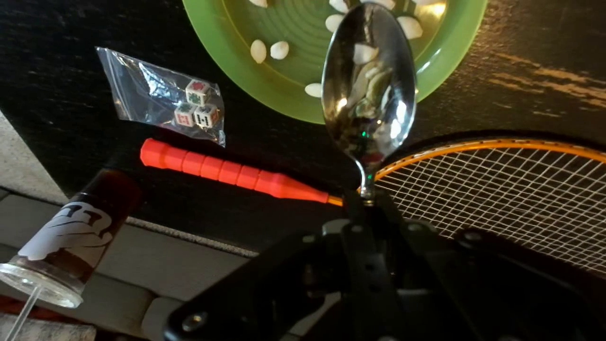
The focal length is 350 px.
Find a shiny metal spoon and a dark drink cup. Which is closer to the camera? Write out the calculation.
Shiny metal spoon: pixel (371, 137), depth ≈ 15.6 cm
Dark drink cup: pixel (71, 236), depth ≈ 36.6 cm
Depths: 15.6 < 36.6
Closer: shiny metal spoon
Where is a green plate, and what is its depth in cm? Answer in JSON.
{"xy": [279, 103], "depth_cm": 28.2}
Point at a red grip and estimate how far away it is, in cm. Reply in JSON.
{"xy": [213, 168], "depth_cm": 35.7}
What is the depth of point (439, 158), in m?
0.286
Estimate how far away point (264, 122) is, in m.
0.324
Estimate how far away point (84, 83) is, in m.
0.348
